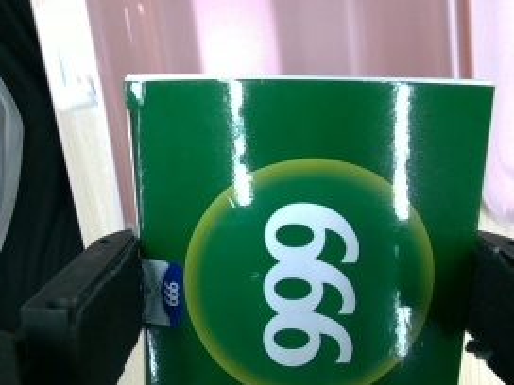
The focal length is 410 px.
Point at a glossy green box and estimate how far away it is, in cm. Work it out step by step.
Position in the image: (310, 174)
Edge pixels: (172, 261), (469, 264)
Span in pixels = sqrt((469 - 172)^2 + (264 - 261)^2) = 297 px
Real span ≈ 6.3 cm
Depth = focal length * real span / span in pixels = 410 * 6.3 / 297 = 8.7 cm
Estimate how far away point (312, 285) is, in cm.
8.6
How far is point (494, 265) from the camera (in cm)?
8.1
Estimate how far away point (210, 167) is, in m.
0.083
